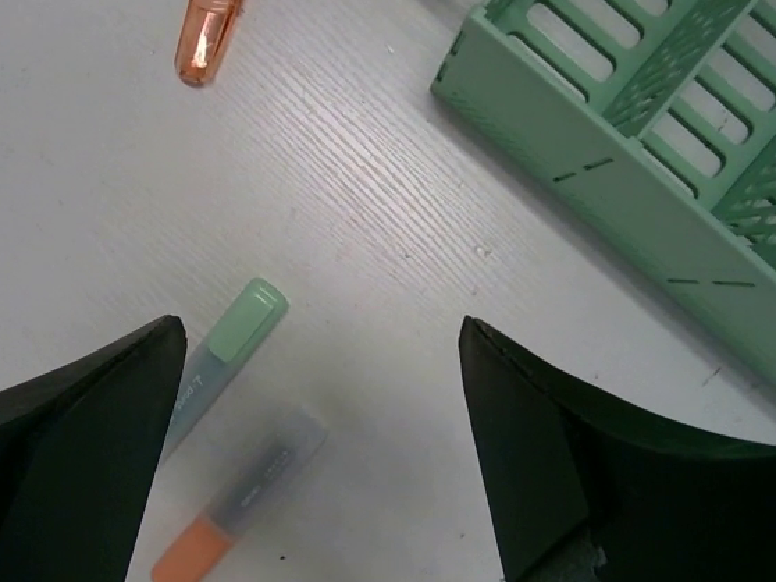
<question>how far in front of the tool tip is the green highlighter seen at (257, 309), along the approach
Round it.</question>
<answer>Around 0.08 meters forward.</answer>
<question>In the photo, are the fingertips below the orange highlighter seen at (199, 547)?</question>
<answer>No.</answer>
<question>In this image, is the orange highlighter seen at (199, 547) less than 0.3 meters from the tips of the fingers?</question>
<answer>yes</answer>
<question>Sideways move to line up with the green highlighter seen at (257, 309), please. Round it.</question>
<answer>About 0.04 meters to the left.</answer>
